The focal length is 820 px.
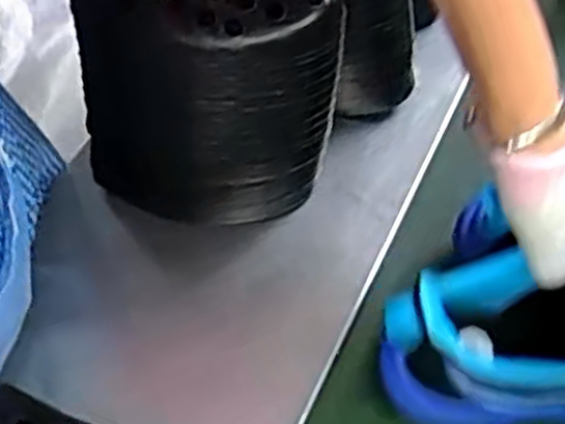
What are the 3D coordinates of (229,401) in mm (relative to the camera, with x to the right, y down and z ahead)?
(-34, 124, 543)

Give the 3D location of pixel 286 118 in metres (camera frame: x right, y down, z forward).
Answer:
(0.003, -0.056, 0.495)

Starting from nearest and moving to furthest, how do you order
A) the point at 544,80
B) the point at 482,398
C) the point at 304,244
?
the point at 544,80, the point at 482,398, the point at 304,244

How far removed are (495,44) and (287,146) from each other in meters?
0.158

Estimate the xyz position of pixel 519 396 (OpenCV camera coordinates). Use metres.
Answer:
(0.131, 0.102, 0.442)

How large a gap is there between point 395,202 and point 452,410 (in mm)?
165

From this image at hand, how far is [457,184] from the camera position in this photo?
1.941 ft

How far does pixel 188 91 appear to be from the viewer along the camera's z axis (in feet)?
1.624

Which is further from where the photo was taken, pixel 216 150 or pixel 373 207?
pixel 373 207

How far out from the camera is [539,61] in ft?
1.298

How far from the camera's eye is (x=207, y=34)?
0.462 m

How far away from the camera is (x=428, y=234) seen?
0.584m

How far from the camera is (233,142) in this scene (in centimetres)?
51.2

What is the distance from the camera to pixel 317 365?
1.754 feet

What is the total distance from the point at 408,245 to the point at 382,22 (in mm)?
158

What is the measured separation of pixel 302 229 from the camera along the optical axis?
587mm

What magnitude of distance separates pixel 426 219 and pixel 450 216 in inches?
0.69

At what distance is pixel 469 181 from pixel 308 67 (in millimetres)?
179

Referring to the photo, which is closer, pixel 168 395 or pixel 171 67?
pixel 171 67

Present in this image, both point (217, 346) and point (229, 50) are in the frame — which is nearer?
point (229, 50)

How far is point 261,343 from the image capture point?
21.79 inches

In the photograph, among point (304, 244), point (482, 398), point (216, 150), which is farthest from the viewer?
point (304, 244)
